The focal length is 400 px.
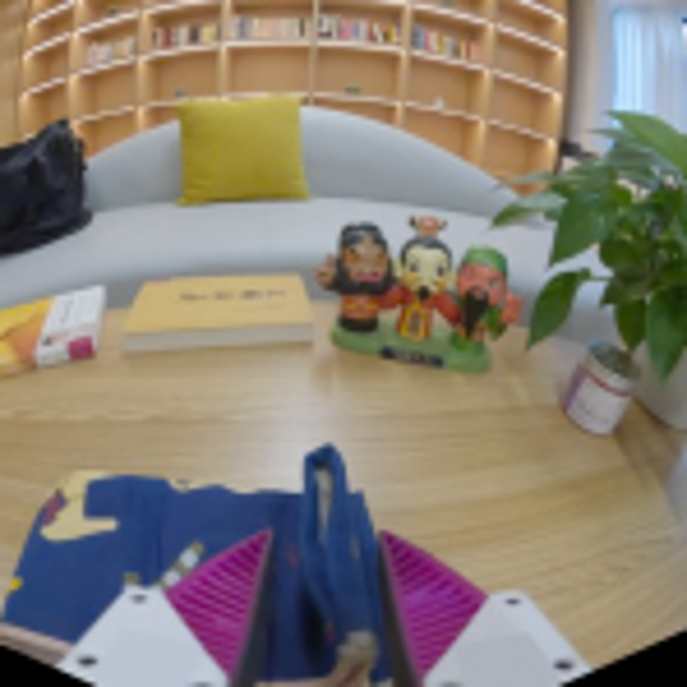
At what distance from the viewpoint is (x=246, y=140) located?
1112mm

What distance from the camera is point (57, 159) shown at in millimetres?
783

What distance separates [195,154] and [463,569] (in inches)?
49.57

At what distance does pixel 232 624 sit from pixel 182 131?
134.4 centimetres

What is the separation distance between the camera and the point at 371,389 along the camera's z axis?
0.373 m

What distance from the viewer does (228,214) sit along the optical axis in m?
1.038

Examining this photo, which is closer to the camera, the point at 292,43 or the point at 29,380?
the point at 29,380

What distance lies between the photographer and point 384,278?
399 mm

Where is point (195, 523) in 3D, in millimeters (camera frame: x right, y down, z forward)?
(-89, 107, 214)

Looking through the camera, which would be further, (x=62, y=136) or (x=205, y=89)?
(x=205, y=89)

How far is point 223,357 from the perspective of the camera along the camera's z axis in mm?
394

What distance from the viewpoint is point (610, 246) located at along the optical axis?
0.413 m

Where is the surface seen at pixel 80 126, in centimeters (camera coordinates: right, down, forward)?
(-181.5, -160.0, 206.5)

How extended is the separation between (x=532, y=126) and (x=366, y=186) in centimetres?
219.6

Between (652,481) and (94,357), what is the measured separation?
0.591 meters

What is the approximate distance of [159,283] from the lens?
1.543 feet

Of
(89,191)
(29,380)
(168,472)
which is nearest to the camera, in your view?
(168,472)

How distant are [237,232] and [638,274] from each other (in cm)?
81.7

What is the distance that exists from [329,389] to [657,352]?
0.301m

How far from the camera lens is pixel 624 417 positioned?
1.221 feet

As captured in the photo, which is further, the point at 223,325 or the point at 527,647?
the point at 223,325

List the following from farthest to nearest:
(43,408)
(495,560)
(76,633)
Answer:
(43,408)
(495,560)
(76,633)

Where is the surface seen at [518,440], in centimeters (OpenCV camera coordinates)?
(15.8, 8.4, 33.1)
